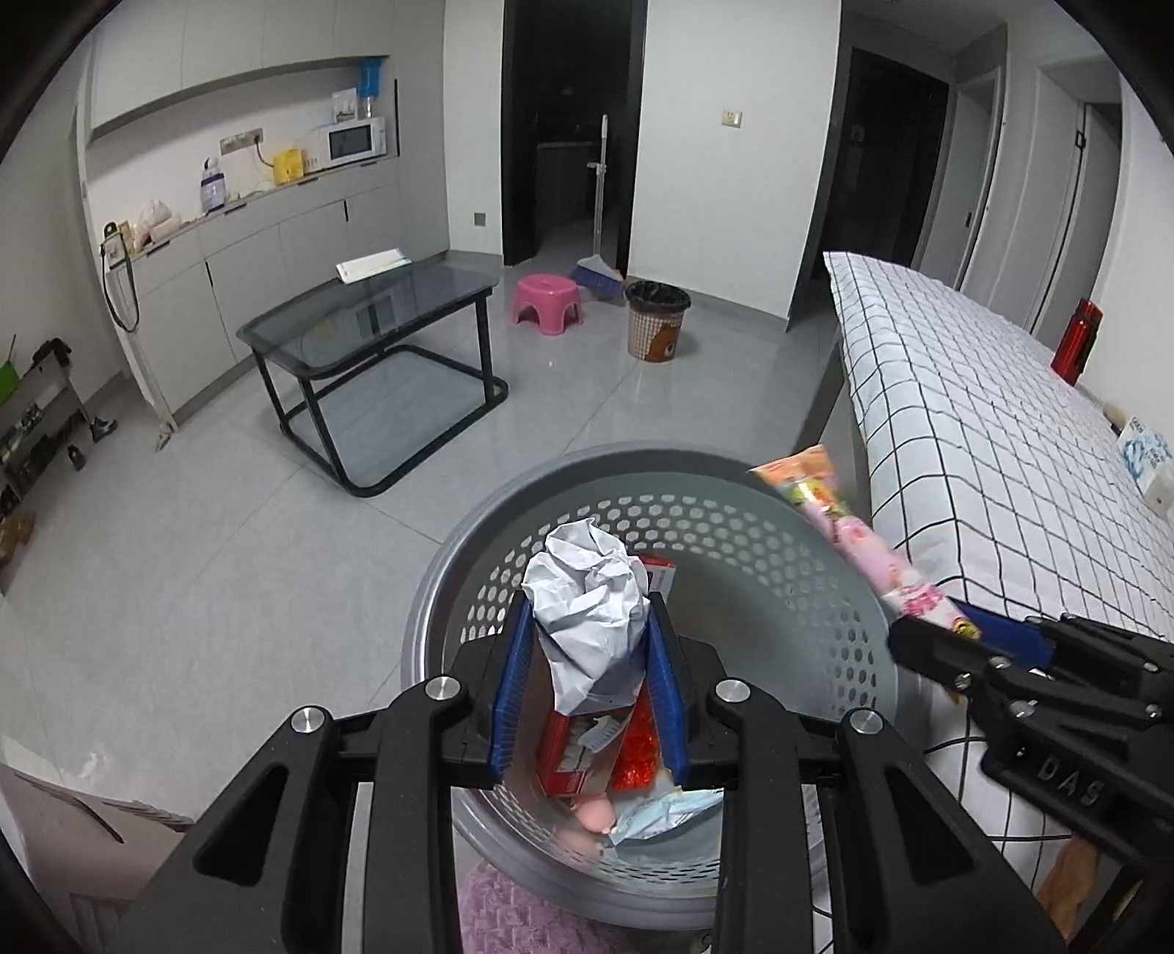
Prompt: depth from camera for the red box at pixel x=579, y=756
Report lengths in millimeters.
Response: 304 mm

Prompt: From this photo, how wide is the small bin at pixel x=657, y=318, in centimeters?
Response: 21.6 cm

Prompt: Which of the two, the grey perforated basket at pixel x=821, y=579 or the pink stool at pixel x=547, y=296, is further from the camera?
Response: the pink stool

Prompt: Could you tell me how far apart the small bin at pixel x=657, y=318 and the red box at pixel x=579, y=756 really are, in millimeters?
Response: 1594 mm

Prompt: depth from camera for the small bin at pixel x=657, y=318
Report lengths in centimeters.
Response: 161.8 cm

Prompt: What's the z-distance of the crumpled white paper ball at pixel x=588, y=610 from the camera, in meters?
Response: 0.111 m

